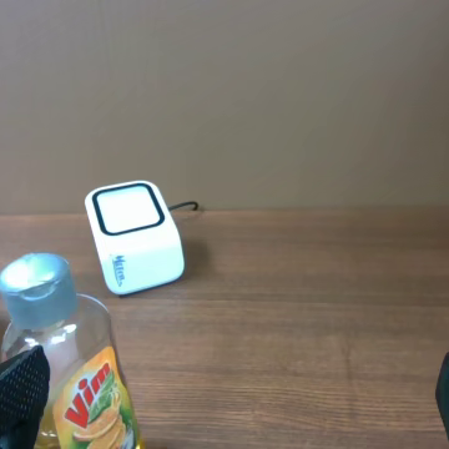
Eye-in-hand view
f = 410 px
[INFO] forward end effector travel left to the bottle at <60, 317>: 8.1 cm
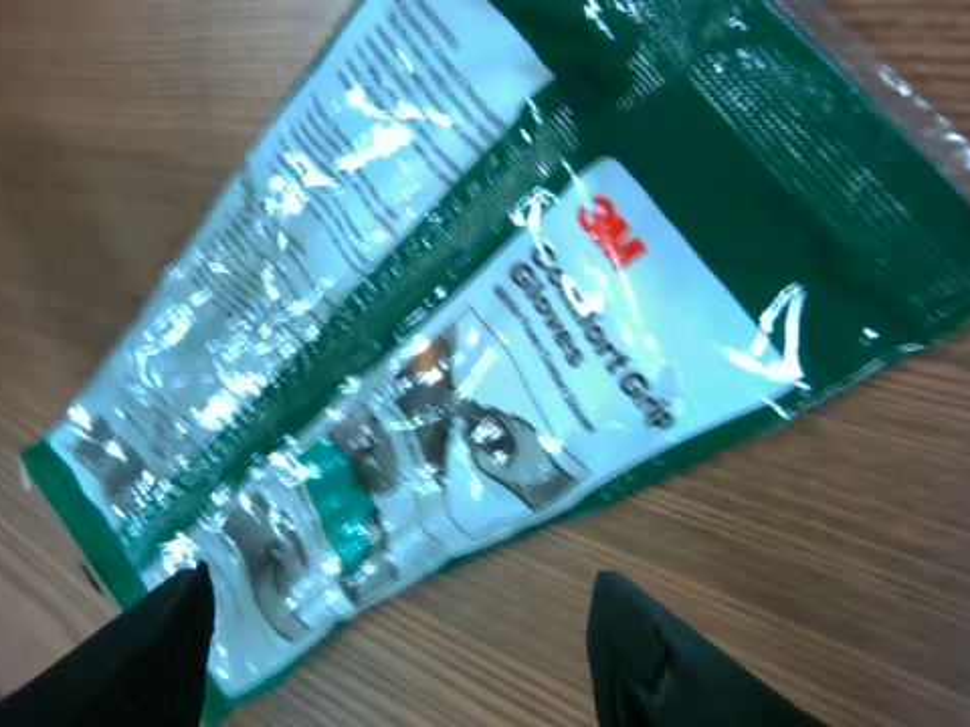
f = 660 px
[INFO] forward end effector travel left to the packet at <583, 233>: 7.0 cm
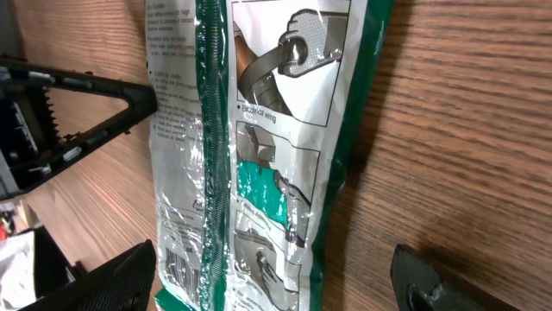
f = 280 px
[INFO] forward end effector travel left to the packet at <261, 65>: 3.5 cm
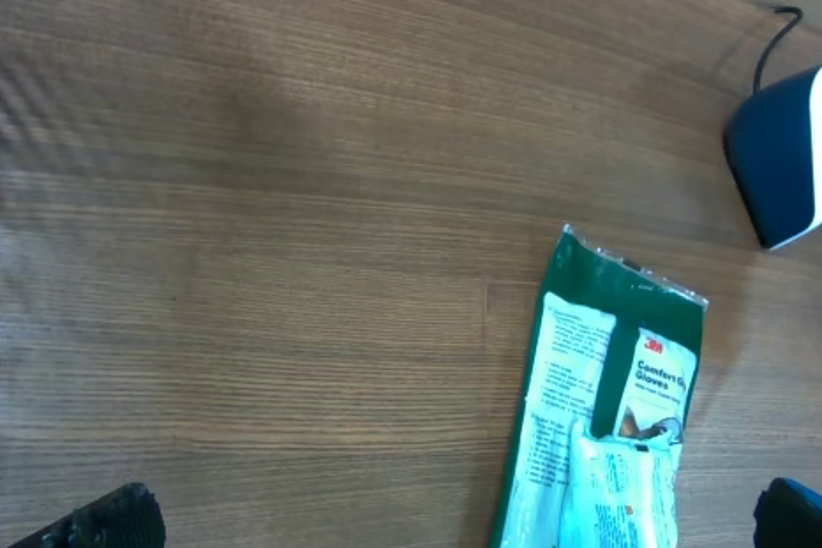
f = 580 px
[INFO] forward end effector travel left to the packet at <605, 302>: 26.5 cm
